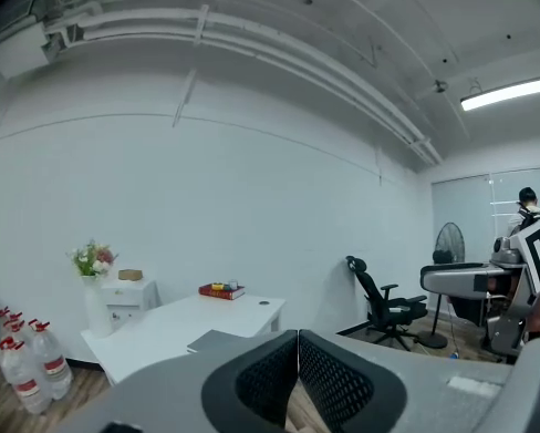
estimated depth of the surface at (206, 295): 107 centimetres.
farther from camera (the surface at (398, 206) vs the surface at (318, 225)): The surface at (398, 206).
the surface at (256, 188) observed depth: 152 centimetres.
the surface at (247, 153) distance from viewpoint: 154 centimetres.
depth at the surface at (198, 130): 143 centimetres.
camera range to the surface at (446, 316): 150 centimetres.
